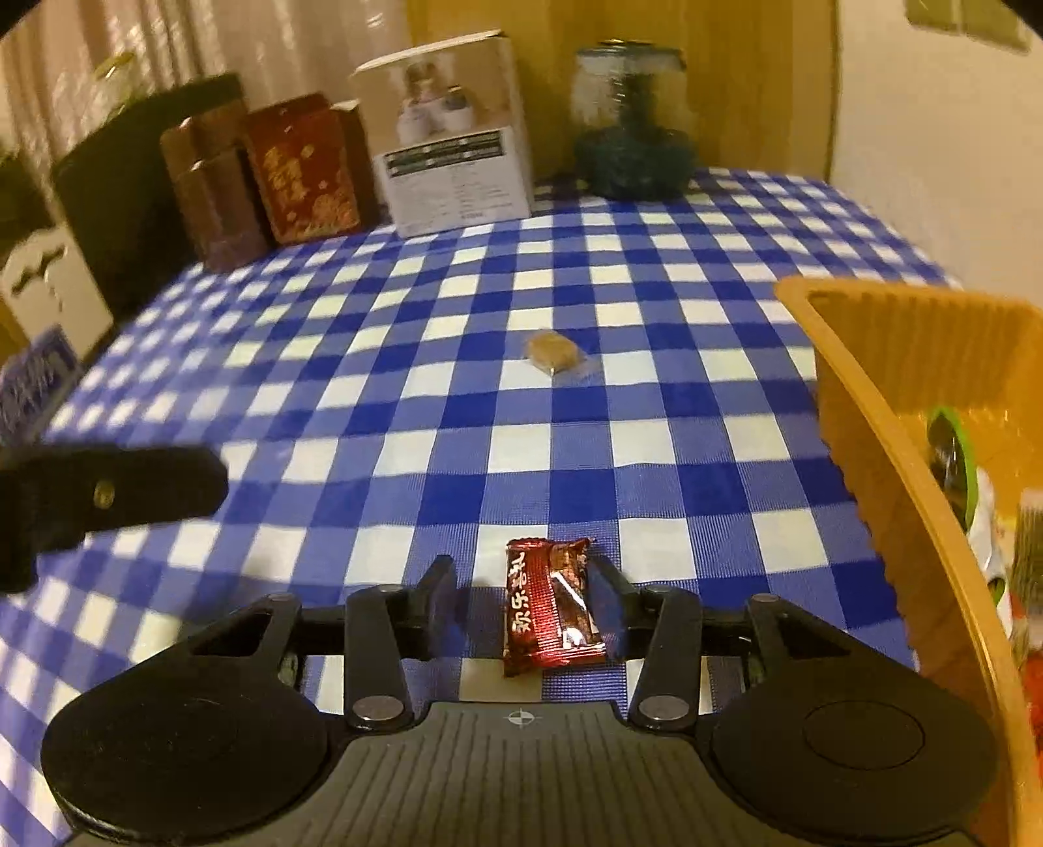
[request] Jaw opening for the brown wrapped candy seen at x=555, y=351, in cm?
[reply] 2.9
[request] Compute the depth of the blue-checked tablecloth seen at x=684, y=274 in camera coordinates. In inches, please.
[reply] 12.6
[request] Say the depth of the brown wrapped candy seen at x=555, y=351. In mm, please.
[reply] 257
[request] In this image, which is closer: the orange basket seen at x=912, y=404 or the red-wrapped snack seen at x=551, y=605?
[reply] red-wrapped snack
